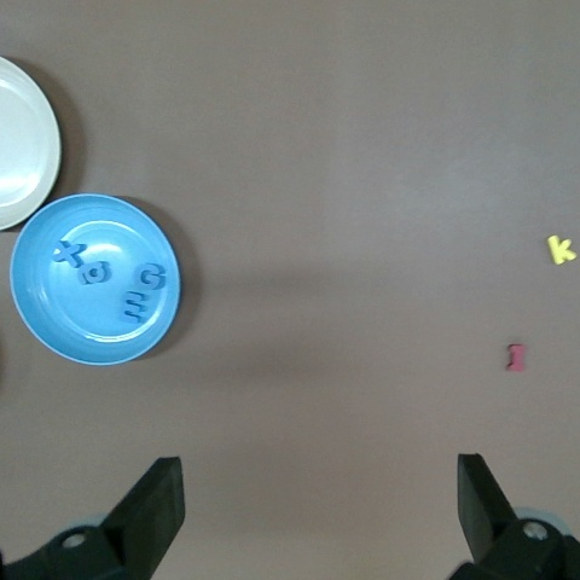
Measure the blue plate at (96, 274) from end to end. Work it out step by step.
Real size: about 19.8 cm
Endpoints: (95, 195), (95, 364)
Apparent size = 364 - 195 = 169 px
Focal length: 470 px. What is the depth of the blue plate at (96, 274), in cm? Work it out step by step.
Distance = focal length * real size / apparent size = 470 * 19.8 / 169 = 55.1 cm
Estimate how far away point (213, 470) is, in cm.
58.6
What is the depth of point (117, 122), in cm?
53.7
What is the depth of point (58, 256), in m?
0.550
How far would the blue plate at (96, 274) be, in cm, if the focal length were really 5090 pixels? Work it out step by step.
Distance = focal length * real size / apparent size = 5090 * 19.8 / 169 = 596.3 cm
